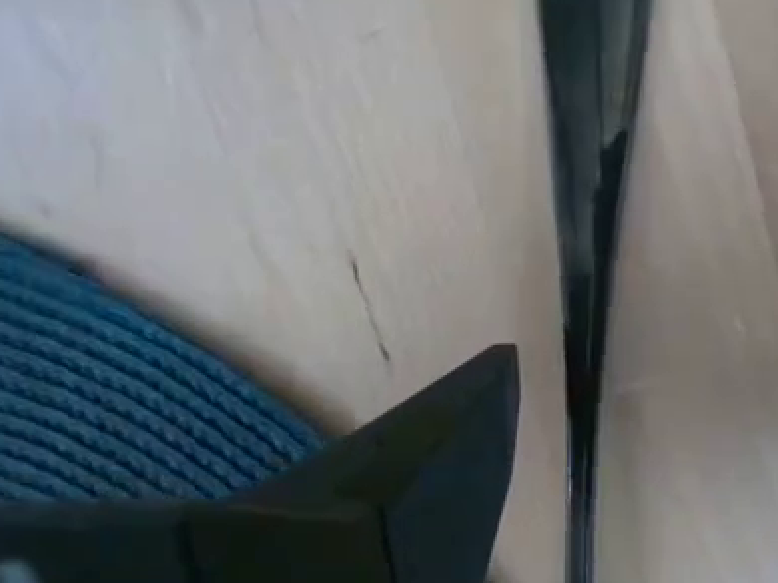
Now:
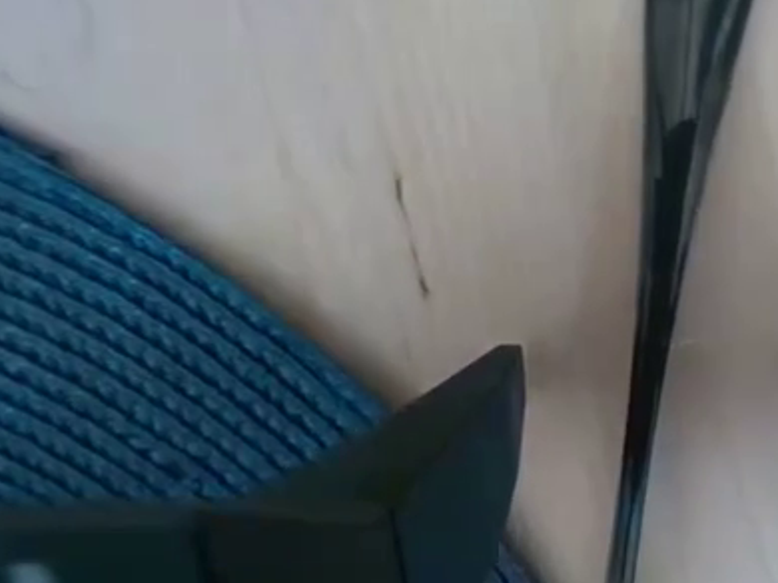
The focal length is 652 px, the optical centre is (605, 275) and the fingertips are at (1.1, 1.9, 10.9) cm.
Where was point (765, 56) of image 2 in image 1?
[663, 114]
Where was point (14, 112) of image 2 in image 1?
[52, 238]
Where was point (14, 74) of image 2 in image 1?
[50, 206]
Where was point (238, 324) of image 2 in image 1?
[232, 400]
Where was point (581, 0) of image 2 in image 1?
[492, 92]
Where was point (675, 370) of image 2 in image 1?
[616, 416]
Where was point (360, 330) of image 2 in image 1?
[333, 398]
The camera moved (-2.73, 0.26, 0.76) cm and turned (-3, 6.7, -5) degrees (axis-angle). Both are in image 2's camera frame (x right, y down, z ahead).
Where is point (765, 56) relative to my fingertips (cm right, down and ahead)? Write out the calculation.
In image 1: (663, 114)
Lens distortion: small
With the camera's turn undone = (663, 114) rotated by (3, -6.7, 5) degrees = (602, 81)
Parallax in x = 602 - 765 = -163 px
Pixels from centre = 602 - 605 = -3 px
Depth = (focal length * move right - pixels from centre * move ahead) / parallax = (652 * (-2.73) - (-3) * 0.76) / (-163) = (-1779.96 - (-2.28)) / (-163) = -1777.68 / (-163) = 10.9 cm
Right of the camera = (x - centre x) * depth / focal length = (765 - 605) * 10.9 / 652 = 2.7 cm
Down from the camera = (y - centre y) * depth / focal length = (56 - 275) * 10.9 / 652 = -3.7 cm
Offset = (right, down, depth) - fingertips = (2.7, -3.7, 10.9) - (1.1, 1.9, 10.9) = (1.6, -5.6, 0.0) cm
Between the fingers? no
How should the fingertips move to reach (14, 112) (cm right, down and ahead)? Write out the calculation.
In image 1: (52, 238)
Lens distortion: small
With the camera's turn undone = (52, 238) rotated by (3, -6.7, 5) degrees = (-91, 139)
Parallax in x = -91 - 14 = -105 px
Pixels from centre = -91 - 605 = -696 px
Depth = (focal length * move right - pixels from centre * move ahead) / parallax = (652 * (-2.73) - (-696) * 0.76) / (-105) = (-1779.96 - (-528.96)) / (-105) = -1251 / (-105) = 11.9 cm
Right of the camera = (x - centre x) * depth / focal length = (14 - 605) * 11.9 / 652 = -10.8 cm
Down from the camera = (y - centre y) * depth / focal length = (112 - 275) * 11.9 / 652 = -3.0 cm
Offset = (right, down, depth) - fingertips = (-10.8, -3.0, 11.9) - (1.1, 1.9, 10.9) = (-11.9, -4.9, 1.0) cm
Between the fingers? no
